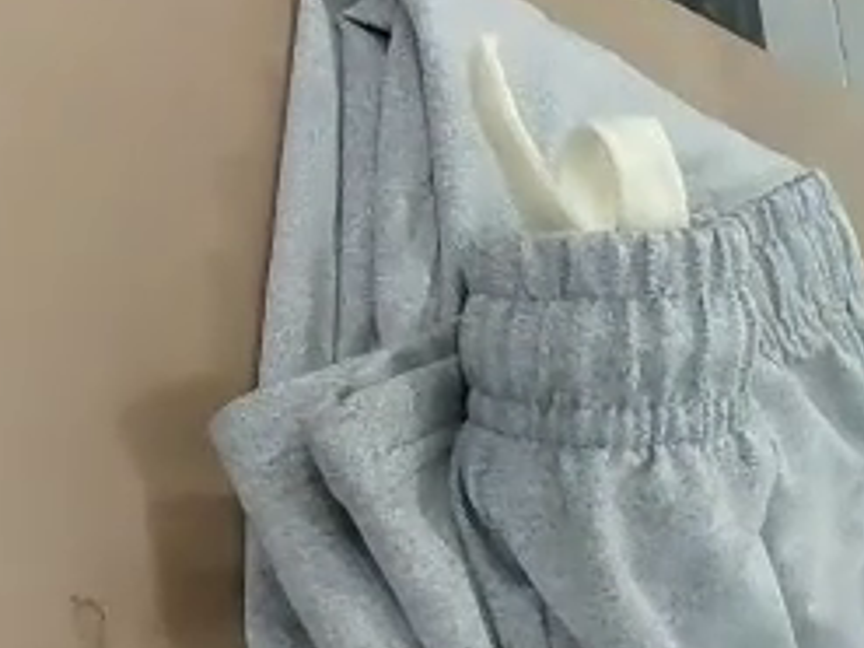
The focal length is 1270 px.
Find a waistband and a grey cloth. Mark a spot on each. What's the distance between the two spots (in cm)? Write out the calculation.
Waistband: pixel (627, 338), depth ≈ 24.0 cm
Grey cloth: pixel (596, 495), depth ≈ 24.1 cm
Offset across the image ≈ 3.1 cm
Depth offset = 24.1 − 24.0 = 0.1 cm
Distance = √(offset across the image² + depth offset²) = √(3.1² + 0.1²) = 3.1 cm
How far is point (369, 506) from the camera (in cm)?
22.8
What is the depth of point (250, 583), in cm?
22.8
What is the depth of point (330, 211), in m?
0.26
